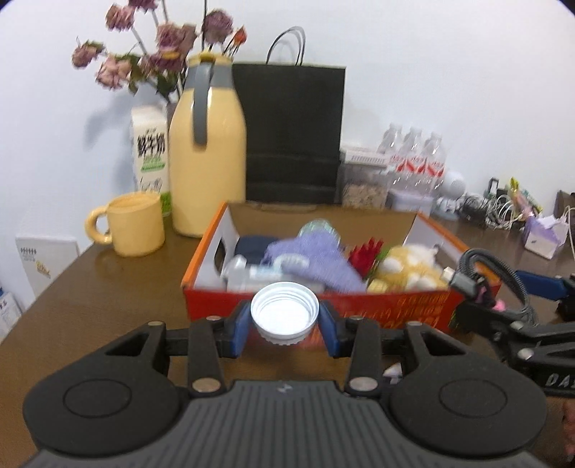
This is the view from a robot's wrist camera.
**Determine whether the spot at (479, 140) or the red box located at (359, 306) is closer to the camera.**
the red box located at (359, 306)

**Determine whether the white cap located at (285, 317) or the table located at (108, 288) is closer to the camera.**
the white cap

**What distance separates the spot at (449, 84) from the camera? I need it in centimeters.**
It's about 55.8 cm away.

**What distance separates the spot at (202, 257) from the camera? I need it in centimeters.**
The spot at (202, 257) sits about 25.6 cm away.

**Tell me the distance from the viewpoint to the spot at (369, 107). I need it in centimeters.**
The spot at (369, 107) sits about 59.9 cm away.

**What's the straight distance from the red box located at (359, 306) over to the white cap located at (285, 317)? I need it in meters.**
About 0.098 m apart.

